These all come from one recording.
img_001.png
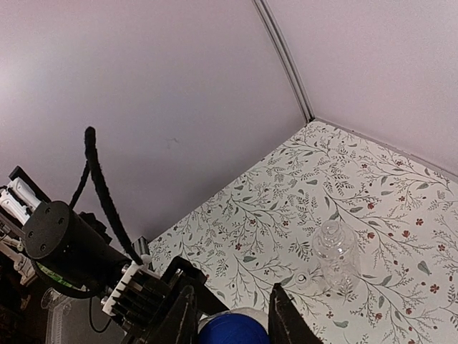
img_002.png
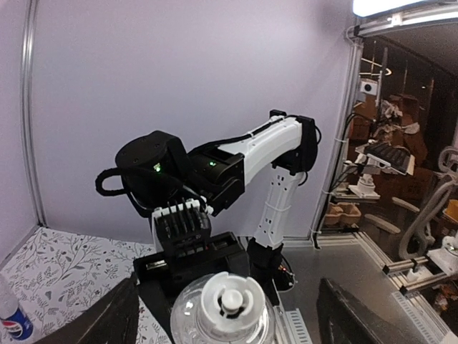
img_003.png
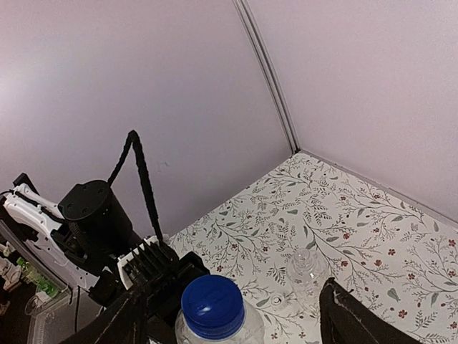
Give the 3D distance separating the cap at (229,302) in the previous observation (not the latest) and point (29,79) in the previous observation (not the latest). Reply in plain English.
The estimated distance from point (29,79) in the previous observation (not the latest) to the cap at (229,302) in the previous observation (not the latest) is 86.0 centimeters.
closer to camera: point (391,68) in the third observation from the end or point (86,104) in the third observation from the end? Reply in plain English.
Depth-wise, of point (391,68) in the third observation from the end and point (86,104) in the third observation from the end, the nearer is point (391,68) in the third observation from the end.
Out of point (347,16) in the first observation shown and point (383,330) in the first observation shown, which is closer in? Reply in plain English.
Of point (383,330) in the first observation shown and point (347,16) in the first observation shown, the one nearer the lens is point (383,330) in the first observation shown.
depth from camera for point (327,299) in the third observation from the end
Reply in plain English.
Judging by eye, point (327,299) in the third observation from the end is 37.5 centimeters from the camera.
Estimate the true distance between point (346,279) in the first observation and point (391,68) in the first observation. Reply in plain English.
Straight-line distance, point (346,279) in the first observation to point (391,68) in the first observation: 43.8 centimeters.
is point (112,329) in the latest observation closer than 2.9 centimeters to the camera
No.
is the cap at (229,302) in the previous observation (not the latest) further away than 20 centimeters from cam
No.
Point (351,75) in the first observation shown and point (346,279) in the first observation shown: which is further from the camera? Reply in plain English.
Comparing point (346,279) in the first observation shown and point (351,75) in the first observation shown, the more distant object is point (351,75) in the first observation shown.
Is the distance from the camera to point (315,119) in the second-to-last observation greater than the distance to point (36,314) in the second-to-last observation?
Yes.
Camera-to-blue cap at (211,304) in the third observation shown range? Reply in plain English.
The z-distance from the camera to the blue cap at (211,304) in the third observation shown is 10.0 centimeters.
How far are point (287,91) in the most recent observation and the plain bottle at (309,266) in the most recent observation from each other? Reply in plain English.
distance from point (287,91) in the most recent observation to the plain bottle at (309,266) in the most recent observation is roughly 54.7 centimeters
